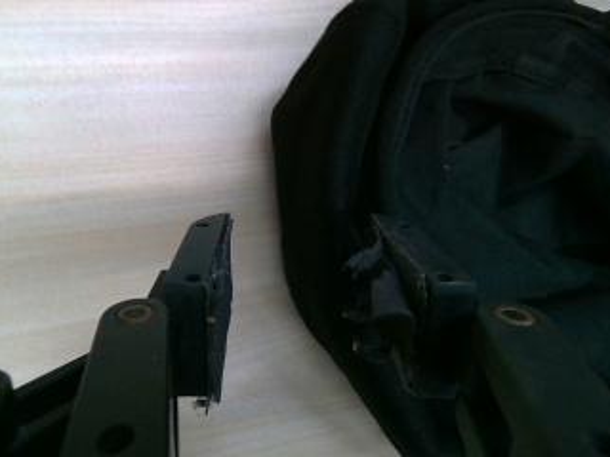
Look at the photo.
**Question:** What's the camera depth reading for pixel (109, 179)? (in cm)
**Answer:** ~13.9 cm.

**Question:** Verify: pixel (603, 157) has smaller depth from the camera than pixel (431, 341). True or false?
**Answer:** False.

**Question:** How far does pixel (479, 437) lie from the point of view of this shot? (in cm)
**Answer:** ~7.0 cm.

**Question:** Along the viewing direction, how far away is pixel (235, 330)? (in cm)
**Answer:** ~15.4 cm.

